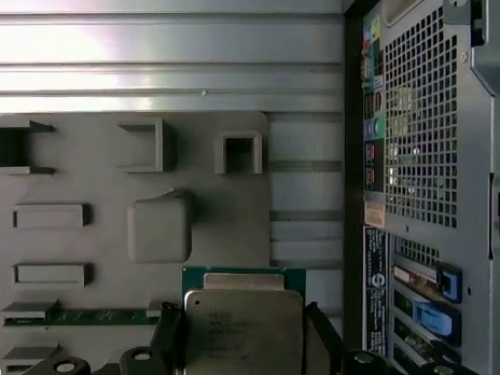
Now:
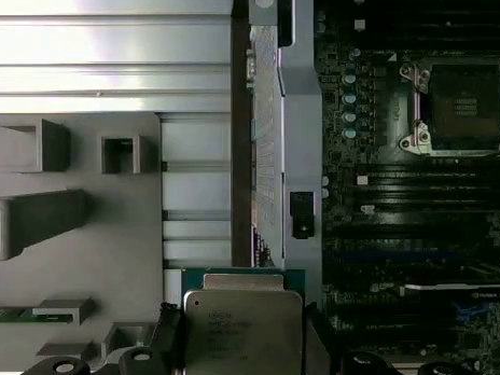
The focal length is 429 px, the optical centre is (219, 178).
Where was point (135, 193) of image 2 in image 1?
[243, 193]
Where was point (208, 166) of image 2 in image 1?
[316, 166]
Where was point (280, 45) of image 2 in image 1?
[473, 45]
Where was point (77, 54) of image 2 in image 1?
[183, 52]
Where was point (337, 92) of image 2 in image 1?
hidden
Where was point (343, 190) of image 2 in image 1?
hidden
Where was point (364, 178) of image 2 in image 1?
hidden
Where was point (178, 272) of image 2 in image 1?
hidden
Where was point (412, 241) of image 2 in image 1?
out of view
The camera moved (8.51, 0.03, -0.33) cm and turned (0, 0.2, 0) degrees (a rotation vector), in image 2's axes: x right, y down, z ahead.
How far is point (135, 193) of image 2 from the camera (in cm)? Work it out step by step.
Same point in image 1: (243, 193)
Lens distortion: small
Without the rotation = (243, 193) rotated by (0, -0.2, 0) degrees = (241, 193)
Disparity in x = 241 - 135 = 106 px
Pixels from centre = 241 - 219 = 22 px
Depth = (focal length × move right - pixels from centre × move ahead) / disparity = (429 × 8.51 - 22 × (-0.33)) / 106 = (3650.79 - (-7.26)) / 106 = 3658.05 / 106 = 34.5 cm
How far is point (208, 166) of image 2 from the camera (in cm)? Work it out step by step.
Same point in image 1: (316, 166)
Lens distortion: small
Without the rotation = (316, 166) rotated by (0, -0.2, 0) degrees = (314, 166)
Disparity in x = 314 - 208 = 106 px
Pixels from centre = 314 - 219 = 95 px
Depth = (focal length × move right - pixels from centre × move ahead) / disparity = (429 × 8.51 - 95 × (-0.33)) / 106 = (3650.79 - (-31.35)) / 106 = 3682.14 / 106 = 34.7 cm
